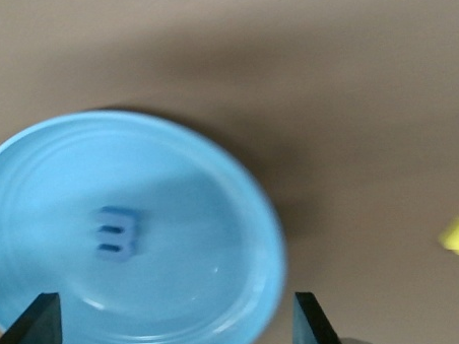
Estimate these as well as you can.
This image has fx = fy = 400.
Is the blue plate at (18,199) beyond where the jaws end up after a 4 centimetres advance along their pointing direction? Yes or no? yes
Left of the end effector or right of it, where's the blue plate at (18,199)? left
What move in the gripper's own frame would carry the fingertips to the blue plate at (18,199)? 10.4 centimetres left, 2.6 centimetres up, 8.0 centimetres forward
